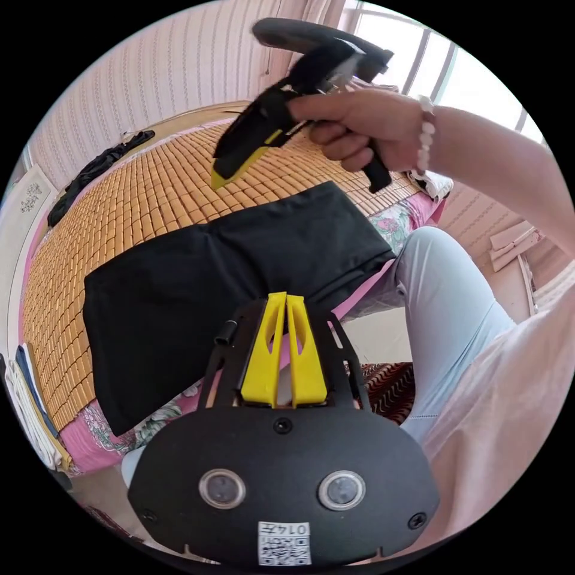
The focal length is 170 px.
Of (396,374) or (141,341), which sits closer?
(141,341)

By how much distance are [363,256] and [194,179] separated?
20.28 inches

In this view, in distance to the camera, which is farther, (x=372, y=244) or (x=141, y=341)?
(x=372, y=244)

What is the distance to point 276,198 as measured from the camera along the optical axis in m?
0.367

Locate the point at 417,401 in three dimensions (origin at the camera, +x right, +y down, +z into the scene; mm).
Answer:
(210, 178, 196)

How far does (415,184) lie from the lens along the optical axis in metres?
0.536

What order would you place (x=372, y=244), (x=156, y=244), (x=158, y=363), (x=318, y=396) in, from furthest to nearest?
(x=372, y=244), (x=156, y=244), (x=158, y=363), (x=318, y=396)

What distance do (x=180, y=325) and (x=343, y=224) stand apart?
365 millimetres

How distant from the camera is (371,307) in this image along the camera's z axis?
617 millimetres

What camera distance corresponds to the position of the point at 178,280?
246 mm

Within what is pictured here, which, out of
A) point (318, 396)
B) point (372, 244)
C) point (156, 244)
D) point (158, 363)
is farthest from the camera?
point (372, 244)

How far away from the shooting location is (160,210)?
32.3cm

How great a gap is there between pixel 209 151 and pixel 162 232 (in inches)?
17.47

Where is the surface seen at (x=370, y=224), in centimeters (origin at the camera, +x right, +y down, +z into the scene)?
(18.8, -16.0, 35.0)

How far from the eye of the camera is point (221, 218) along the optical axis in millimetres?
304

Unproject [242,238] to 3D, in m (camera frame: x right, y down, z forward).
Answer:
(-0.087, -0.100, 0.292)

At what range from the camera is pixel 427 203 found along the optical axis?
0.522 meters

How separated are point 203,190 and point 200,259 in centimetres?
24.5

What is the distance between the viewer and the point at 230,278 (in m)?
0.261

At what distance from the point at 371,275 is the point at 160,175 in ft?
2.336

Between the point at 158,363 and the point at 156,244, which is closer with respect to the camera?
the point at 158,363

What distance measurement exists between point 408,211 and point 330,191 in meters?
0.302

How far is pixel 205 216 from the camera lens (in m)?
0.323
